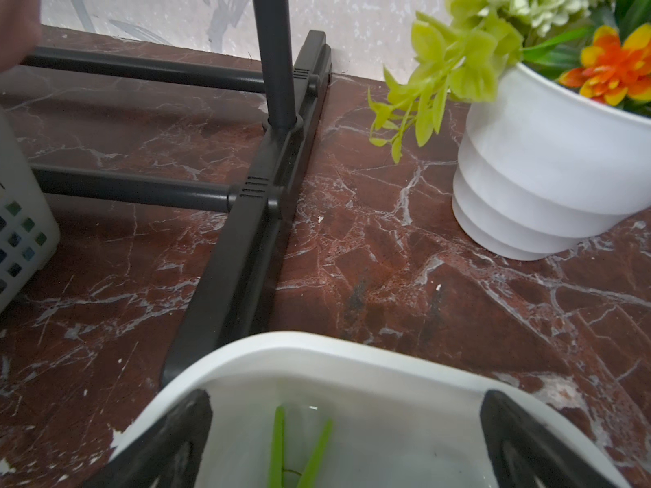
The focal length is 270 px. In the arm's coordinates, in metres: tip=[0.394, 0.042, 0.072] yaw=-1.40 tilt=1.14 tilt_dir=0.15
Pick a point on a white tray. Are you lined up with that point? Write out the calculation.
White tray: pixel (342, 351)
Going straight down, the gripper lands at: (339, 425)
Gap right in the picture ≈ -0.002 m
Gap up in the picture ≈ 0.014 m
Picture right, in the arm's axes = (cos(yaw), sin(yaw)) = (cos(-1.40), sin(-1.40)) = (0.170, -0.985)
Picture up, in the arm's axes = (-sin(yaw), cos(yaw)) = (0.985, 0.170)
Move = gap right · picture right + gap up · picture up = -0.002 · (0.170, -0.985) + 0.014 · (0.985, 0.170) = (0.013, 0.004) m
Goal = tip + move = (0.394, 0.042) + (0.013, 0.004) = (0.407, 0.046) m
Distance to move = √(0.013² + 0.004²) = 0.014 m
Lined up (within 0.02 m)? 0.014 < 0.02, so yes
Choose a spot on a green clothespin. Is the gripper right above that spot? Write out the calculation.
Green clothespin: pixel (277, 452)
Going straight down, the gripper lands at: (339, 425)
Gap right in the picture ≈ -0.028 m
Gap up in the picture ≈ -0.011 m
Picture right, in the arm's axes = (cos(yaw), sin(yaw)) = (cos(-1.40), sin(-1.40)) = (0.170, -0.985)
Picture up, in the arm's axes = (-sin(yaw), cos(yaw)) = (0.985, 0.170)
Move = gap right · picture right + gap up · picture up = -0.028 · (0.170, -0.985) + (-0.011) · (0.985, 0.170) = (-0.016, 0.026) m
Goal = tip + move = (0.394, 0.042) + (-0.016, 0.026) = (0.378, 0.068) m
Distance to move = √((-0.016)² + 0.026²) = 0.031 m
Lined up (within 0.02 m)? 0.031 ≥ 0.02, so no
